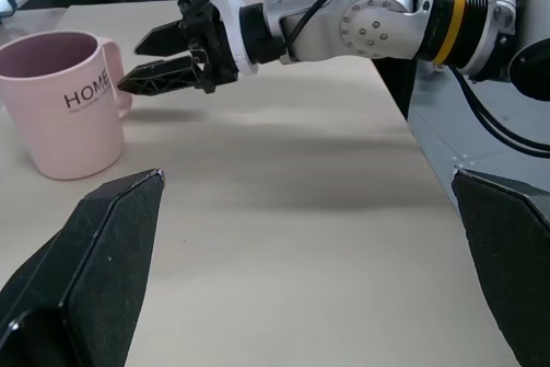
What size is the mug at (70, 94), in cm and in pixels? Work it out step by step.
Physical size ≈ 11.7 cm
Endpoints: (39, 33), (108, 166)
Apparent size = √((108 - 39)² + (166 - 33)²) = 150 px
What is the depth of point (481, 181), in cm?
9.0
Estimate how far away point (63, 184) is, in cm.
35.9
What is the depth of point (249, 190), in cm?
34.6
